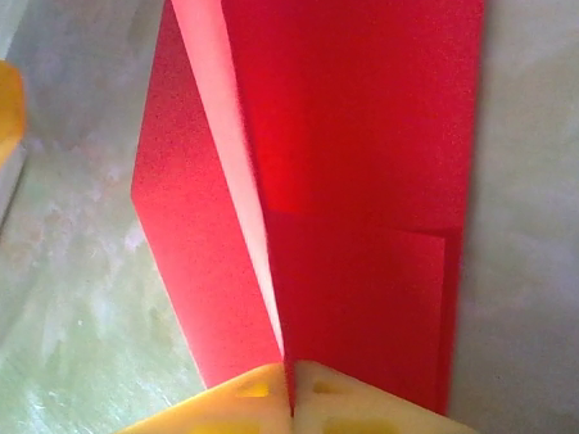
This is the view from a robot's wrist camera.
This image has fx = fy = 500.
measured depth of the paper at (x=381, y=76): 9.5 cm
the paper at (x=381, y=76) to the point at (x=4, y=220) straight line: 17.5 cm
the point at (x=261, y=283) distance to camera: 11.2 cm
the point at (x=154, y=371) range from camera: 13.3 cm
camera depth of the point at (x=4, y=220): 20.3 cm
